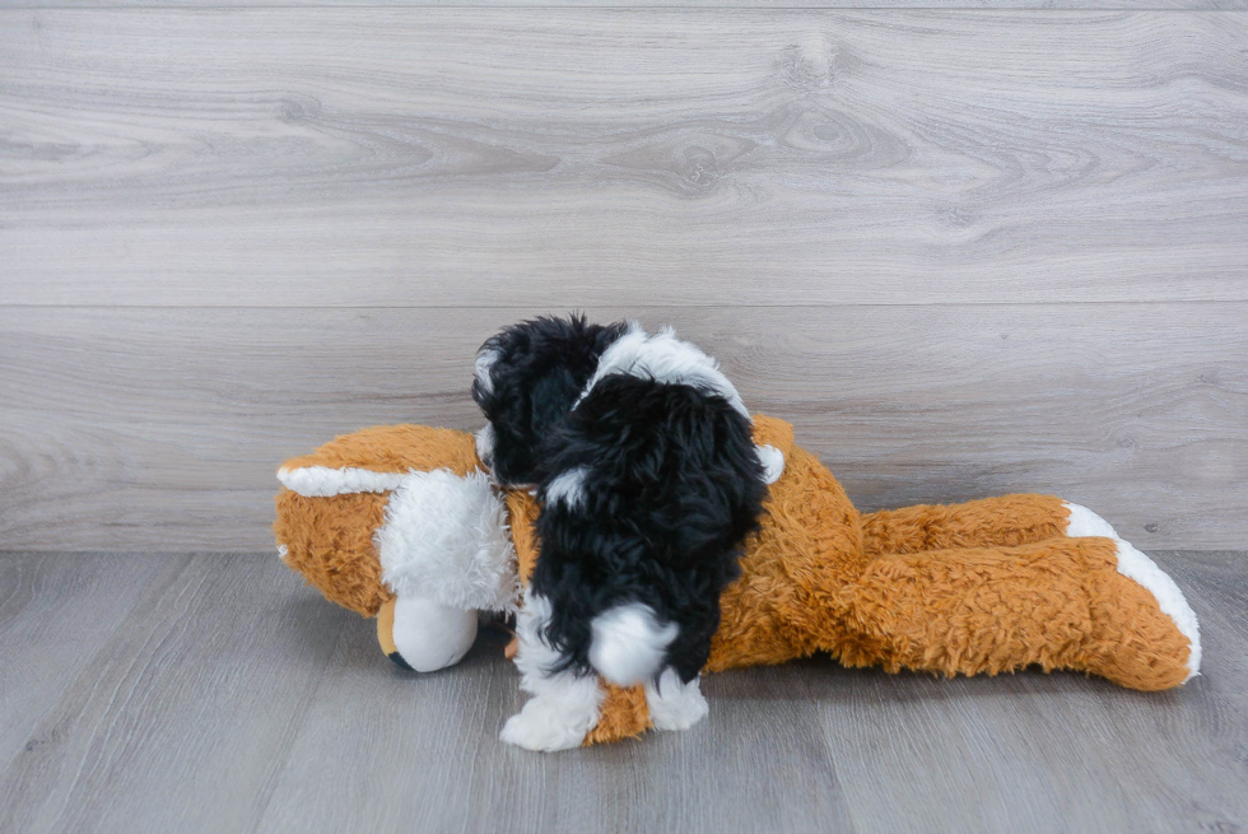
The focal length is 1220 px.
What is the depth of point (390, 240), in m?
0.915
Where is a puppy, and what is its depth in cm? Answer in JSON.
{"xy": [618, 512], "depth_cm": 69.0}
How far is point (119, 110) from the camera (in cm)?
90.1
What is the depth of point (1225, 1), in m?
0.882
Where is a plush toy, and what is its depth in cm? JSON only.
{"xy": [783, 595], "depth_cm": 80.9}
